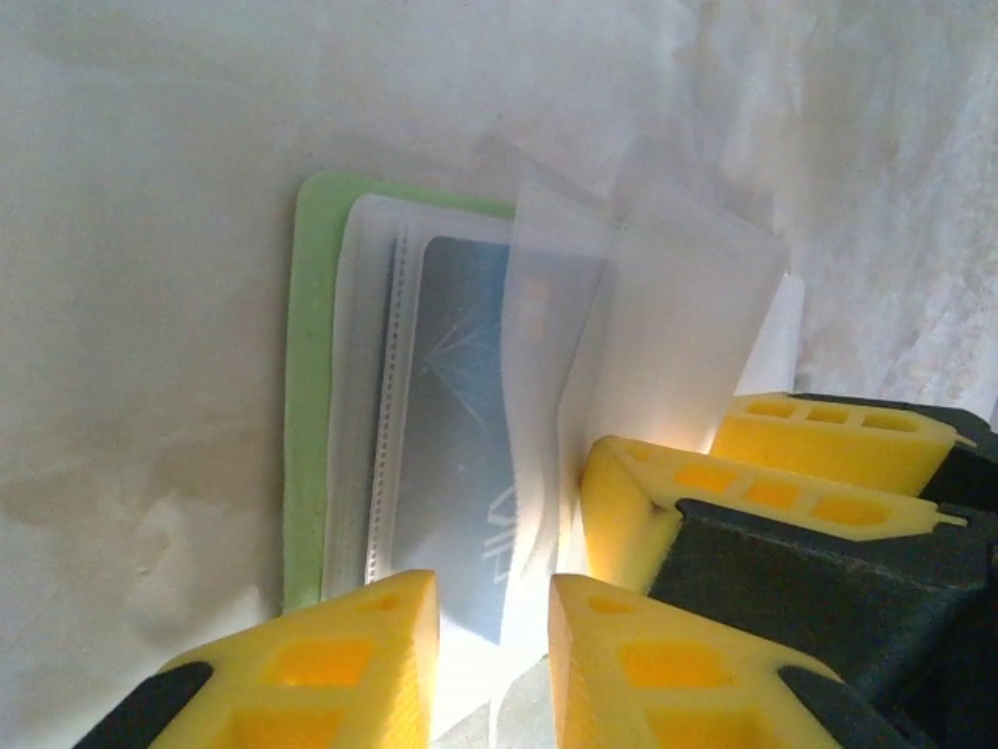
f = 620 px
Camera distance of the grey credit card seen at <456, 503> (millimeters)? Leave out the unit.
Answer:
116
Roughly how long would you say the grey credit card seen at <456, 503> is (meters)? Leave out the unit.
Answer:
0.071
